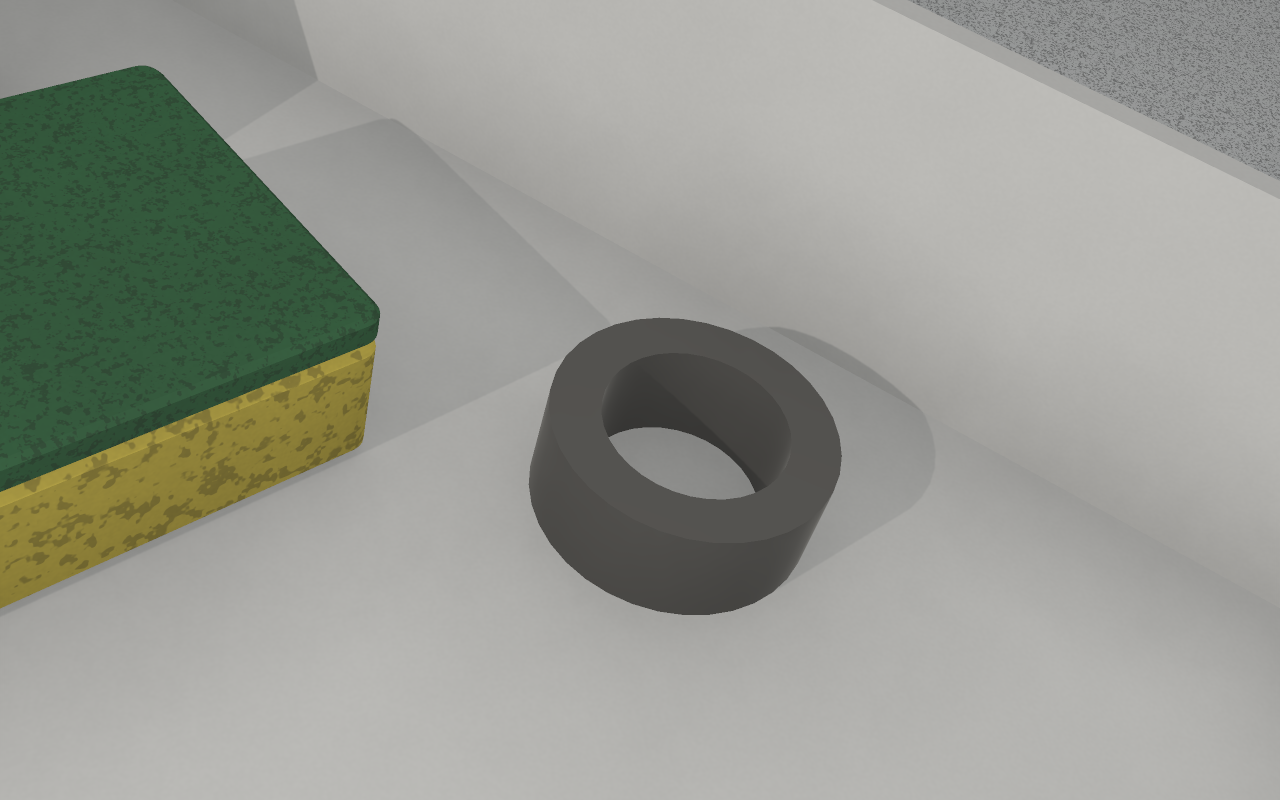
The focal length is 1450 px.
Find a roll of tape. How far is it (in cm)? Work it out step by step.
Position in the image: (658, 524)
Endpoints: (542, 420), (821, 513)
Apparent span = √((821 − 542)² + (513 − 420)²) = 294 px
Physical span ≈ 4.6 cm
Distance = focal length × physical span / apparent span = 1450 × 4.6 / 294 = 22.7 cm
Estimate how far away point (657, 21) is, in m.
0.26
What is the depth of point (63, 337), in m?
0.20
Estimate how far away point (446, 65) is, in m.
0.29
